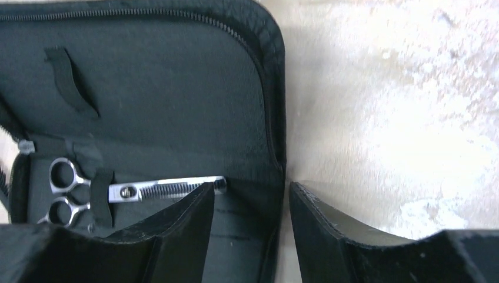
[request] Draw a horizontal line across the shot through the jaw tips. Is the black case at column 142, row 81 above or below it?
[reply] The black case at column 142, row 81 appears above the jaw tips in the shot.
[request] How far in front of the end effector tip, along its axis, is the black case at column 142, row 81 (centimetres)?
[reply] The forward distance from the fingertips along the approach axis to the black case at column 142, row 81 is 3.9 cm.
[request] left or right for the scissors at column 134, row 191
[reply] From the hand's current position, the scissors at column 134, row 191 is to the left.
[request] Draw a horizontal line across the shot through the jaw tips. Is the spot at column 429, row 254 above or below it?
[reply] In the shot, the spot at column 429, row 254 is below the jaw tips.
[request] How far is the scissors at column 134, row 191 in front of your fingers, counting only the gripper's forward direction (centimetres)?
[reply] The forward distance from the fingertips along the approach axis to the scissors at column 134, row 191 is 1.3 cm.
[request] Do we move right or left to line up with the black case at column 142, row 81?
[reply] The side of the gripper that the black case at column 142, row 81 is on is the left.
